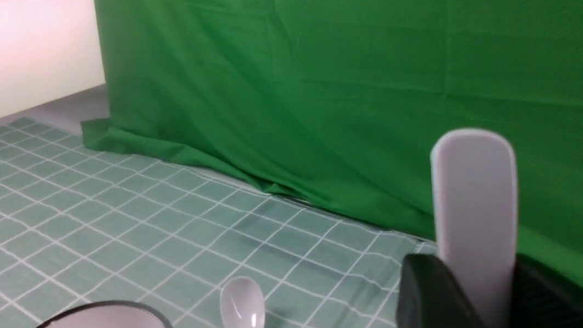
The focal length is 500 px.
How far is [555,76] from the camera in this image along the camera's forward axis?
1.330ft

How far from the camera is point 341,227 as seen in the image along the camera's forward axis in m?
0.543

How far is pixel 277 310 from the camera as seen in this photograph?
1.421 ft

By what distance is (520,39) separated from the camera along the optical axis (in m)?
0.410

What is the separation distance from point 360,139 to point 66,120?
1.769 ft

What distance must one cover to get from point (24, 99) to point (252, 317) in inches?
59.27

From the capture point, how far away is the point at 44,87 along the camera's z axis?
1.684 m

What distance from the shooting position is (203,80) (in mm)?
631

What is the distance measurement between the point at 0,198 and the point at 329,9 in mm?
454

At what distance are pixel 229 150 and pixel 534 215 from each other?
36.2cm

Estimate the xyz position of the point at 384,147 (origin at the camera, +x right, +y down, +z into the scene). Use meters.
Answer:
(0.097, -0.017, 0.520)

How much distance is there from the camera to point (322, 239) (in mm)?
524

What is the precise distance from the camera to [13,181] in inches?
25.40

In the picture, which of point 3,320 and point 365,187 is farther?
point 365,187

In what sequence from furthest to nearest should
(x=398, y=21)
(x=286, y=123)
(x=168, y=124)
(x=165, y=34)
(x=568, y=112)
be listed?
(x=168, y=124)
(x=165, y=34)
(x=286, y=123)
(x=398, y=21)
(x=568, y=112)

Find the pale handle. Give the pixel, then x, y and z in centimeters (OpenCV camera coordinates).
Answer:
(472, 194), at (3.9, 0.6, 10.7)

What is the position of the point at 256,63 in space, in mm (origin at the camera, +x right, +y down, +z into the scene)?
(-40, -116, 574)

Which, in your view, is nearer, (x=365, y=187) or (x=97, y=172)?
(x=365, y=187)
